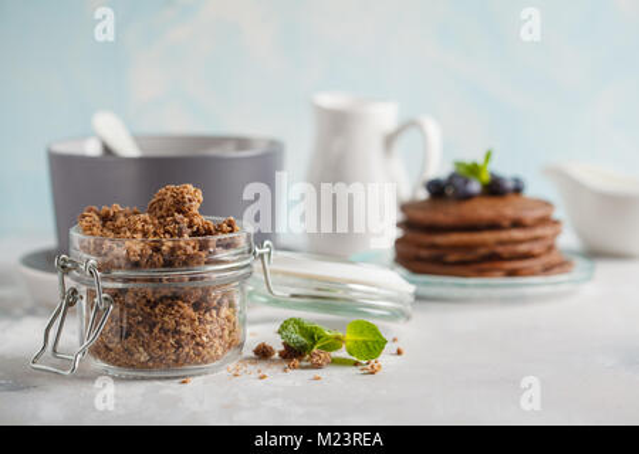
What distance is the jar glass lid from the camera at? In cm, please. No need to be exact. -> 74 centimeters.
Tell me if the gray ceramic bowl is nearer to the camera than 140 centimeters. Return a boolean. -> True
how far away is the metal clasp on jar at pixel (63, 311) from the camera in this shot
In cm, please. No need to be exact. -> 68 centimeters.
Say which is nearer to the lens: the spot at pixel (519, 73) or the white ceramic pitcher at pixel (365, 156). -> The white ceramic pitcher at pixel (365, 156).
Give me the depth of the spot at pixel (225, 192). In cm, please. No need to be exact. -> 80 centimeters.
Say whether the spot at pixel (405, 12) sits closer to the lens than the spot at pixel (350, 128) does. Return a boolean. -> False
